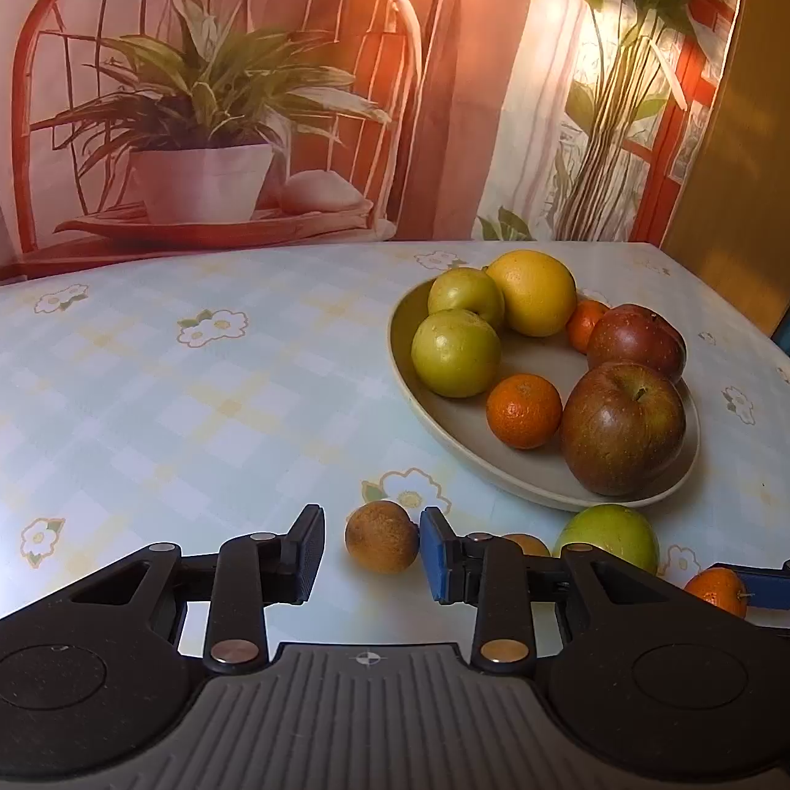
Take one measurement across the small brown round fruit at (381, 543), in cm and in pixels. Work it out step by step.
Physical size ≈ 2.6 cm
Edge pixels: (381, 499), (381, 573)
Size in the image = 573 − 499 = 74 px
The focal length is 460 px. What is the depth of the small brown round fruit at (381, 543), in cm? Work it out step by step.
Distance = focal length × physical size / size in the image = 460 × 2.6 / 74 = 16.2 cm
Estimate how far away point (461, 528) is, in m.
0.19
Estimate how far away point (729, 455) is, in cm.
24.1
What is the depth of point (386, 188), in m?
0.46
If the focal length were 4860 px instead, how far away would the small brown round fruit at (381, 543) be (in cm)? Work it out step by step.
Distance = focal length × physical size / size in the image = 4860 × 2.6 / 74 = 170.8 cm
